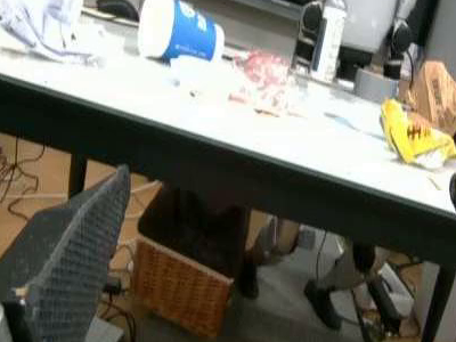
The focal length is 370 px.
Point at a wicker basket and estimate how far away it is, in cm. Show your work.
Location: (182, 291)
Endpoints: (134, 267), (224, 311)
Apparent size = sqrt((224 - 134)^2 + (311 - 267)^2) = 100 px
Physical size: about 29.4 cm
Depth = focal length * physical size / apparent size = 370 * 29.4 / 100 = 108.8 cm
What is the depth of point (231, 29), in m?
2.62
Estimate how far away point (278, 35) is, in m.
2.63
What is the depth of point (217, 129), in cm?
35.0
